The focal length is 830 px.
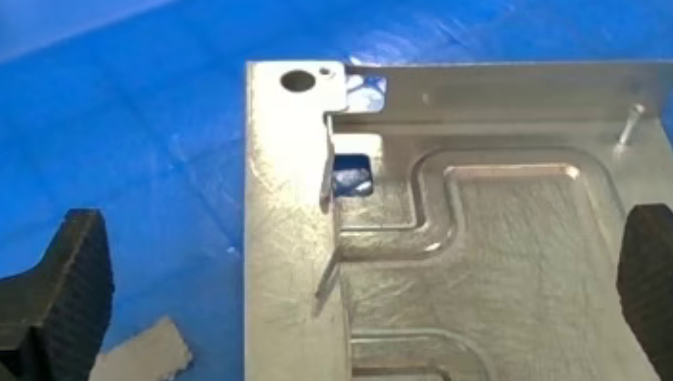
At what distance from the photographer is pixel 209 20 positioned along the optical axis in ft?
1.196

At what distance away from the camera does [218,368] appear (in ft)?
0.808

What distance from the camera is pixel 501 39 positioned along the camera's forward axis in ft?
1.168

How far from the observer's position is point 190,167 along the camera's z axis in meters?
0.304

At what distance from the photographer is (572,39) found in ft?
1.168

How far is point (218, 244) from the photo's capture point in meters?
0.279

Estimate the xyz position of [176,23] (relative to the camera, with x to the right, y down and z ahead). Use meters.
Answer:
(-0.070, -0.073, 0.363)

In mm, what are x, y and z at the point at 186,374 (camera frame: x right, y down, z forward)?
(-45, 54, 245)

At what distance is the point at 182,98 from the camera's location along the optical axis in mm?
330

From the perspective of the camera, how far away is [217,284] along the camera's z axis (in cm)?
26.8

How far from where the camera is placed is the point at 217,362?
248 mm

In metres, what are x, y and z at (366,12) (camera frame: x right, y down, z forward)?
(0.013, -0.079, 0.369)

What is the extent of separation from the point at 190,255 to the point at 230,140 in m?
0.056
